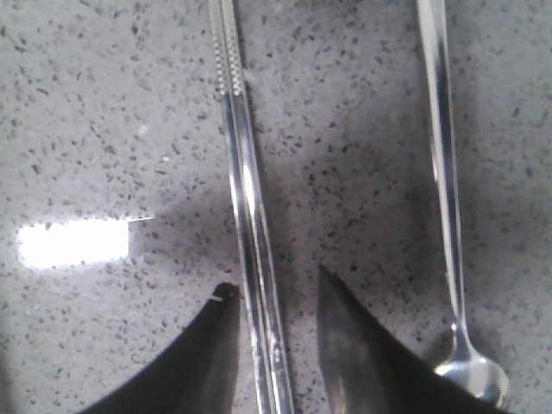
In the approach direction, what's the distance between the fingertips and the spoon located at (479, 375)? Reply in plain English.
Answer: Only counting the approach direction, the spoon located at (479, 375) is forward of the fingertip plane by 24mm.
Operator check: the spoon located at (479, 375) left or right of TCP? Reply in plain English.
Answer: The spoon located at (479, 375) is positioned to the gripper's right.
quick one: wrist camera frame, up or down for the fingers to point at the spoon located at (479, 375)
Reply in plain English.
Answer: To point right at the spoon located at (479, 375), the image-frame shift for the gripper is down.
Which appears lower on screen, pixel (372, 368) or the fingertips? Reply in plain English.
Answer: In the photo, pixel (372, 368) appears lower than the fingertips.
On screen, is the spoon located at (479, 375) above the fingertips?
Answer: No.
